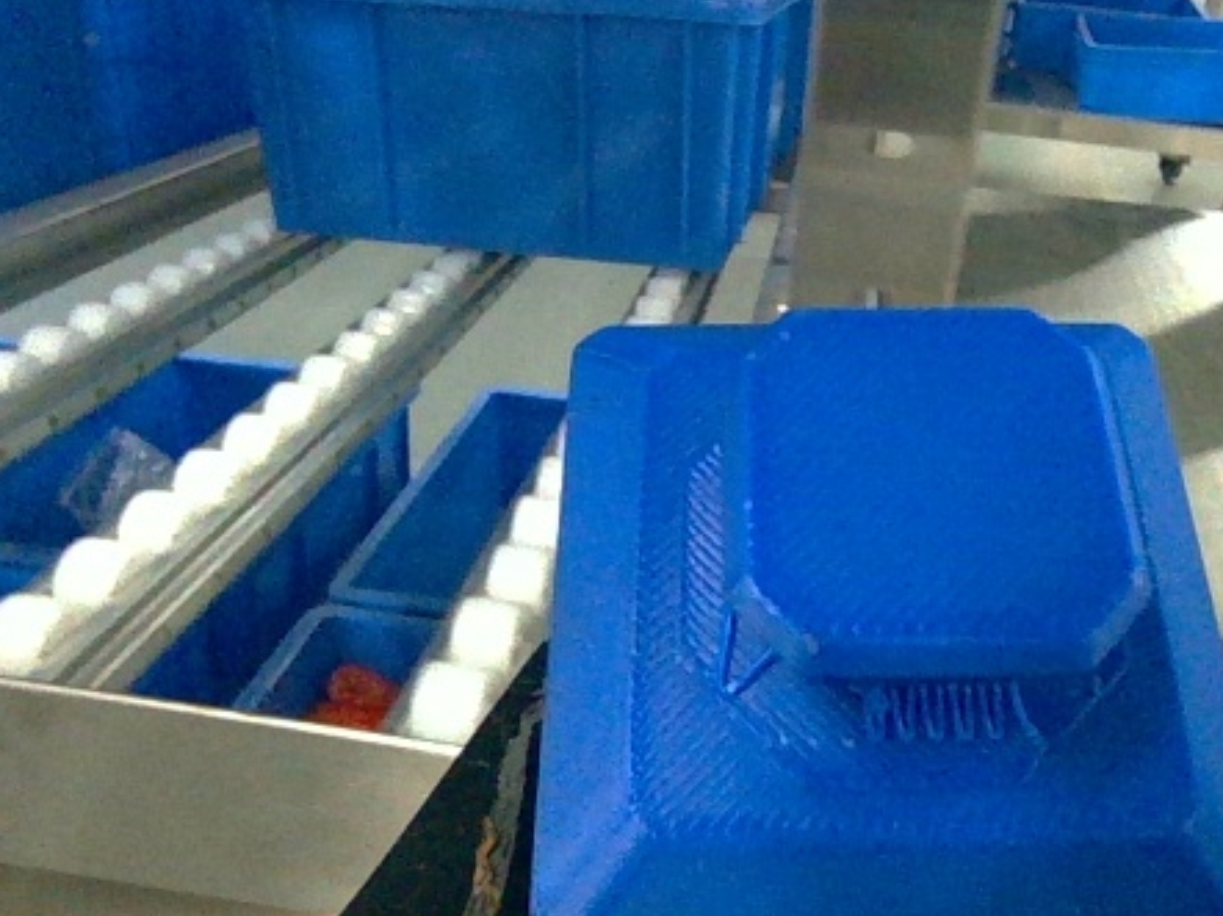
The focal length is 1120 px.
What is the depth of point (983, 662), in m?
0.06
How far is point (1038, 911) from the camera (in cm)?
6.6
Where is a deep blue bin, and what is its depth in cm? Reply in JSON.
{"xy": [892, 720], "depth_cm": 6.7}
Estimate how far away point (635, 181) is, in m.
0.72
